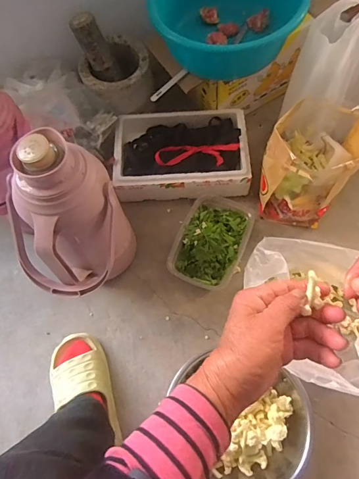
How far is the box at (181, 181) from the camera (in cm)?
88.3
